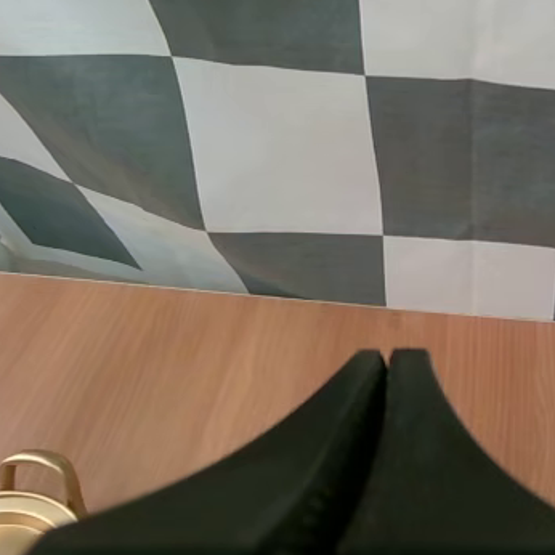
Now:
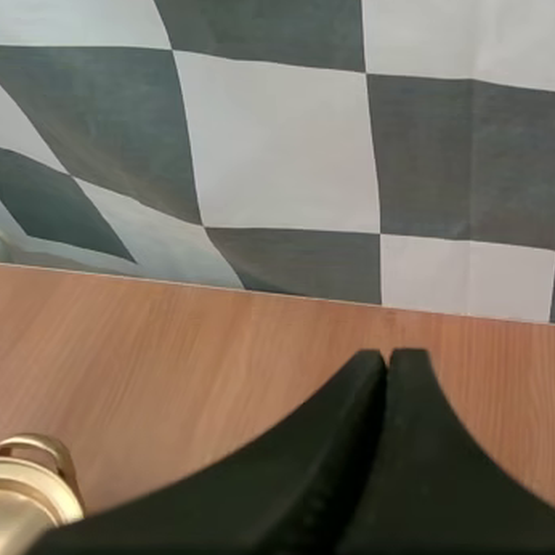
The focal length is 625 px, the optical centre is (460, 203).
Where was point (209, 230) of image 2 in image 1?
[212, 235]
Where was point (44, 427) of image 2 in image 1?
[49, 439]
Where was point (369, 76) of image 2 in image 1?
[368, 78]
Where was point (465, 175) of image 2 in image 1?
[467, 175]
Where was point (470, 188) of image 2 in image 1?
[472, 188]
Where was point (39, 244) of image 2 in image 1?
[44, 252]
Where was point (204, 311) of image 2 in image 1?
[209, 317]
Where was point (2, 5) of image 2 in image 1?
[2, 16]
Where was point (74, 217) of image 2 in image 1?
[79, 225]
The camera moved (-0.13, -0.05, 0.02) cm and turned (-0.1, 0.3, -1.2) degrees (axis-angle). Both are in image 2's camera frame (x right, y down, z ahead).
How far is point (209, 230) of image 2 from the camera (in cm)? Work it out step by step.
Same point in image 1: (212, 235)
Lens distortion: small
Without the rotation = (212, 235) rotated by (0.1, -0.3, 1.2) degrees = (208, 229)
Disparity in x = 208 - 209 = -1 px, too small to triangulate
Depth ≈ 56.9 cm
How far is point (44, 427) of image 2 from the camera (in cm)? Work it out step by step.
Same point in image 1: (49, 439)
Lens distortion: too large to triangulate
Depth ≈ 50.4 cm
